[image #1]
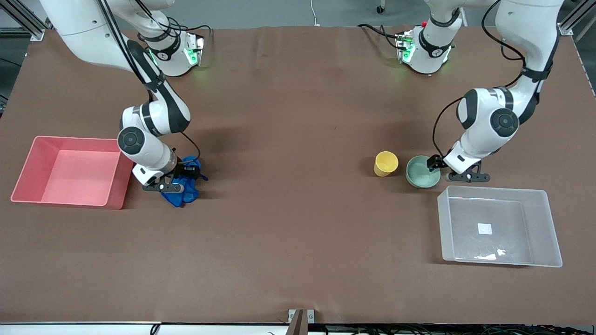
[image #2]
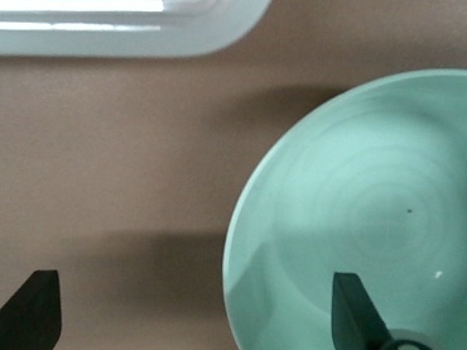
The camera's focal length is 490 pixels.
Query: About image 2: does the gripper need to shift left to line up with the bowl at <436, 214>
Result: No
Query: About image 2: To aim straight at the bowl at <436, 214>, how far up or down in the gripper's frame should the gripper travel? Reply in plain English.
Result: Moving 25 mm up aligns it.
